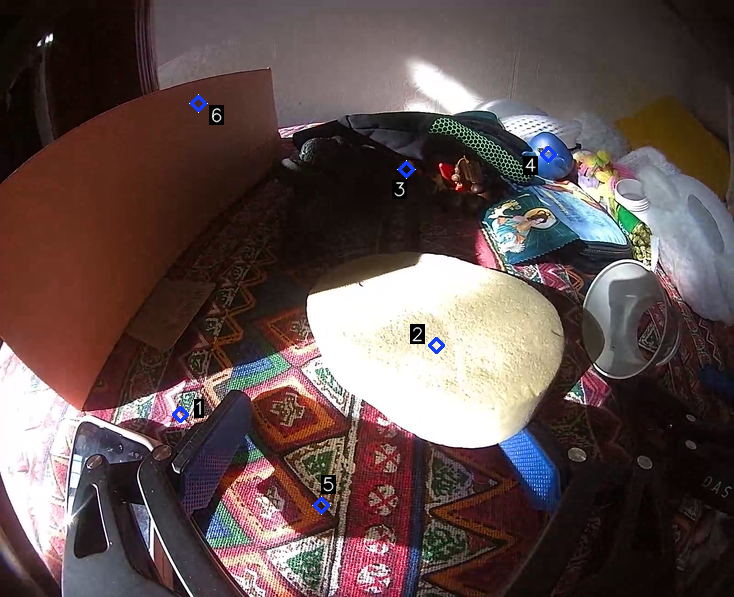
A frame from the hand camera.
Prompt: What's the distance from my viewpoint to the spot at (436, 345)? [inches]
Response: 3.6

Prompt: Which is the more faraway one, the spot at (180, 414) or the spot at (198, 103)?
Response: spot at (198, 103)

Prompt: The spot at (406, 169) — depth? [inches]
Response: 8.0

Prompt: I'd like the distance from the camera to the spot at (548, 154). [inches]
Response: 8.3

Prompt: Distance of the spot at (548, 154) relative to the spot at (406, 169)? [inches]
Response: 6.3

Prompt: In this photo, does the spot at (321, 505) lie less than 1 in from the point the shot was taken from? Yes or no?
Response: No.

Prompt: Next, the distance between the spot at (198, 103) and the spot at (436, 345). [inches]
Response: 9.1

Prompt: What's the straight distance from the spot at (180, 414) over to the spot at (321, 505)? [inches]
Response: 3.1

